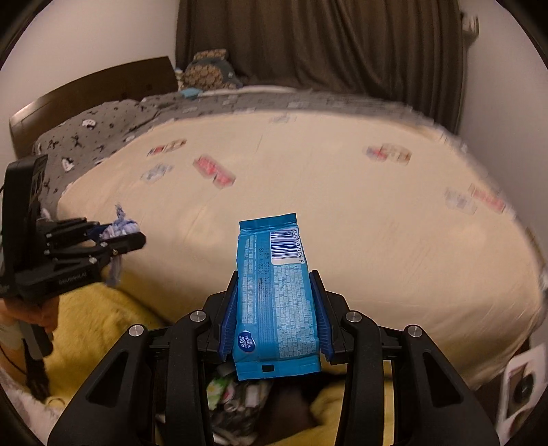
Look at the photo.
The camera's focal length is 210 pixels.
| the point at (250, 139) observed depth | 483 mm |
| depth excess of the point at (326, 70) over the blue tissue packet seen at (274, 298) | 1163 mm |
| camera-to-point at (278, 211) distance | 271 mm |
